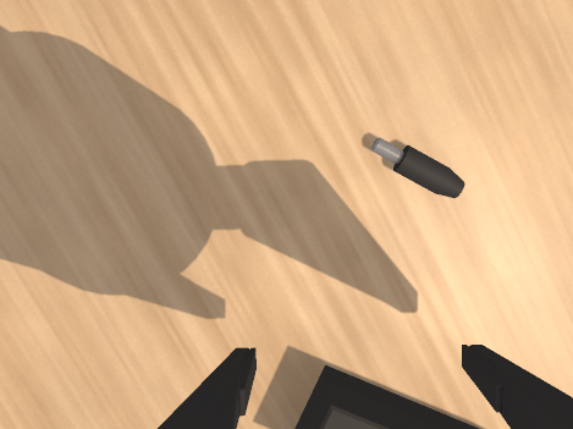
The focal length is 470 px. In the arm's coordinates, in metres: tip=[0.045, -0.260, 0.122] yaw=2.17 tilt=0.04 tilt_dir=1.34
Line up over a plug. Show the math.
Plug: pixel (420, 169)
Going straight down, the gripper lands at: (348, 324)
Error right in the picture ≈ 0.024 m
Error up in the picture ≈ 0.060 m
Picture right, in the arm's axes = (cos(yaw), sin(yaw)) = (cos(2.17), sin(2.17)) = (-0.564, 0.826)
Picture up, in the arm's axes = (-sin(yaw), cos(yaw)) = (-0.826, -0.564)
Move = error right × picture right + error up × picture up = 0.024 × (-0.564, 0.826) + 0.060 × (-0.826, -0.564) = (-0.063, -0.014) m
New position = tip + move = (0.045, -0.260) + (-0.063, -0.014) = (-0.018, -0.274) m
Length of the move = √((-0.063)² + (-0.014)²) = 0.065 m
Lined up before the move (within 0.02 m)? 0.065 ≥ 0.02, so no
